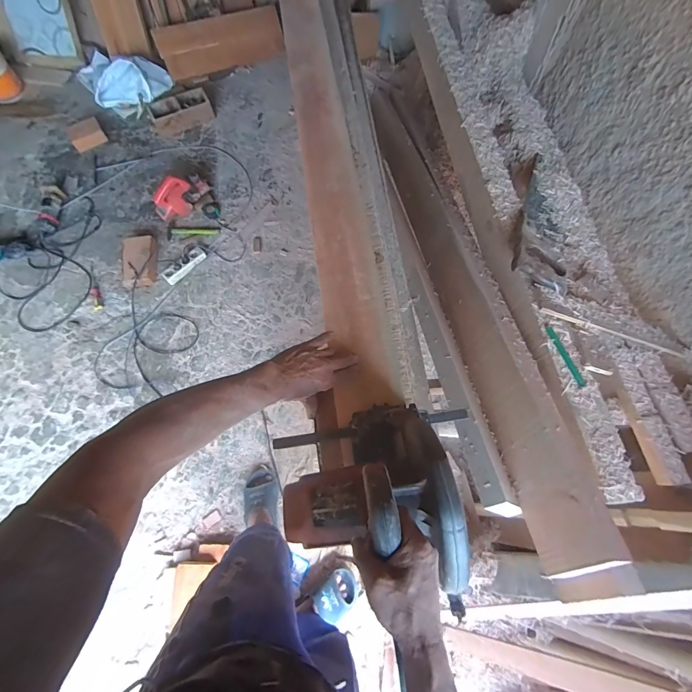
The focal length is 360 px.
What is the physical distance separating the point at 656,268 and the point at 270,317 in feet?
4.046

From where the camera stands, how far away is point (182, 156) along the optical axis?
181.3 centimetres

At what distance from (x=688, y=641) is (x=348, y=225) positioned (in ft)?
3.472

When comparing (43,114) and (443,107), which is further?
(43,114)

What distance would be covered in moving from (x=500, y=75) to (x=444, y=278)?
63.7 centimetres

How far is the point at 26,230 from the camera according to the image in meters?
1.639

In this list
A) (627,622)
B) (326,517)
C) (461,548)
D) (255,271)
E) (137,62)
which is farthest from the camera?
(137,62)

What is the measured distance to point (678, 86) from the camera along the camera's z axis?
0.707m

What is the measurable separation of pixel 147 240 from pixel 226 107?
0.933 meters

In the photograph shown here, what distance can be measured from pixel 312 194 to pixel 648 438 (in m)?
0.847

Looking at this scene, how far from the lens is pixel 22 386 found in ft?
4.685

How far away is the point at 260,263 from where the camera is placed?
1.603 metres

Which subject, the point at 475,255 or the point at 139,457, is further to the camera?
the point at 475,255

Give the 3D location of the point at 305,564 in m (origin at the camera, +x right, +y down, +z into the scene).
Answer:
(-0.135, 0.719, 1.221)

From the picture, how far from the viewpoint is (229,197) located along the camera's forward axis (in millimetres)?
1717

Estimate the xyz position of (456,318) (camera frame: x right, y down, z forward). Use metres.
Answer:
(0.255, -0.065, 0.851)

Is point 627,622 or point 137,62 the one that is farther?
point 137,62

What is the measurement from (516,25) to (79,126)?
2073 millimetres

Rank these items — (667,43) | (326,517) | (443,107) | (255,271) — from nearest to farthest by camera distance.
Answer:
(326,517) < (667,43) < (443,107) < (255,271)

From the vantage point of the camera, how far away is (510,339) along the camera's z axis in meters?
0.716

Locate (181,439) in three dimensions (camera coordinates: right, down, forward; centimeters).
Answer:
(-16.4, 9.3, 36.3)

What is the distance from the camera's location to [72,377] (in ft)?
4.746

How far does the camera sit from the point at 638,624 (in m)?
0.796
